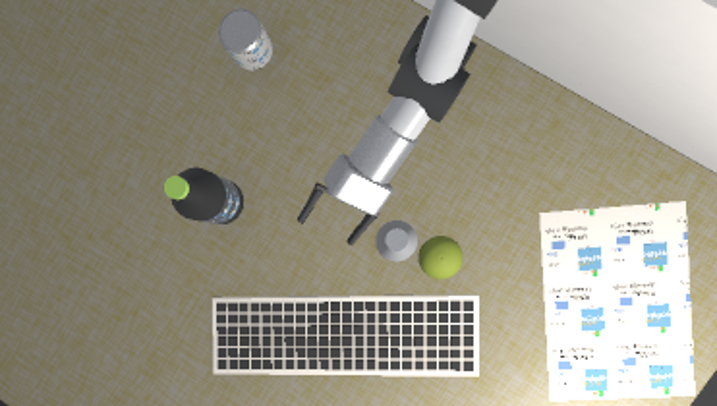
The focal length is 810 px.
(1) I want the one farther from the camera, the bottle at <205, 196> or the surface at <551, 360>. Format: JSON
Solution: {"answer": "surface at <551, 360>"}
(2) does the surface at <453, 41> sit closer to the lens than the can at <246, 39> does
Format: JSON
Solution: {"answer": true}
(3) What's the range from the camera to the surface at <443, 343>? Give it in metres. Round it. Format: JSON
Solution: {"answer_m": 1.3}
